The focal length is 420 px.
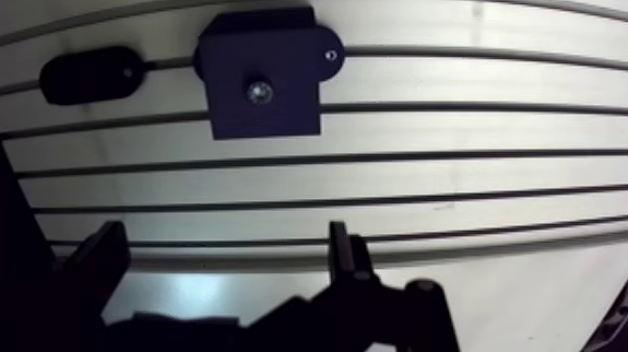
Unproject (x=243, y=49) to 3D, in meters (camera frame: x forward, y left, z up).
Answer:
(0.250, 0.044, 0.078)

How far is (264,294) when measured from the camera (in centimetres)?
46.5

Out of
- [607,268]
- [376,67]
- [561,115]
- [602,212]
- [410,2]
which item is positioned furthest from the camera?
[607,268]

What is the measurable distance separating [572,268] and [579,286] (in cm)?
5.1

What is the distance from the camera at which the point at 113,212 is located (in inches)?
16.07

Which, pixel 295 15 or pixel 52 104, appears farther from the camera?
pixel 52 104

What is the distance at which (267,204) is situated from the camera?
41.1 cm

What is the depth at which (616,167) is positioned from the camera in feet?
1.273

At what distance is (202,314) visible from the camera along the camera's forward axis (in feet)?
1.600

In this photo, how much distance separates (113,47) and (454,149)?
0.315m

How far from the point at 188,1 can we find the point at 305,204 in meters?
0.219

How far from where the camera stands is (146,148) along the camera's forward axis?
36.6cm

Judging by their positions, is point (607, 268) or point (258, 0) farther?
point (607, 268)

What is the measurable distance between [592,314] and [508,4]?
1.647ft

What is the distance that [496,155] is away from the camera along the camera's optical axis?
0.381 metres

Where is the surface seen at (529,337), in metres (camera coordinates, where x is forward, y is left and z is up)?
(0.540, -0.328, -0.242)

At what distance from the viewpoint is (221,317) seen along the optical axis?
0.488 m

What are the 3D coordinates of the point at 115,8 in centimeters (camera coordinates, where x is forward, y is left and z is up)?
(29.1, 15.9, 13.6)

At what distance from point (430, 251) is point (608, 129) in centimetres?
24.2

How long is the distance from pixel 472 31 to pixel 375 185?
6.63 inches

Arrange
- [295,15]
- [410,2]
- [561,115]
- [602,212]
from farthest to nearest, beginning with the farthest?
[602,212] → [561,115] → [410,2] → [295,15]

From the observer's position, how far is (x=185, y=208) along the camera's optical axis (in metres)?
0.410

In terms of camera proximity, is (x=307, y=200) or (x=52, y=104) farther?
(x=307, y=200)
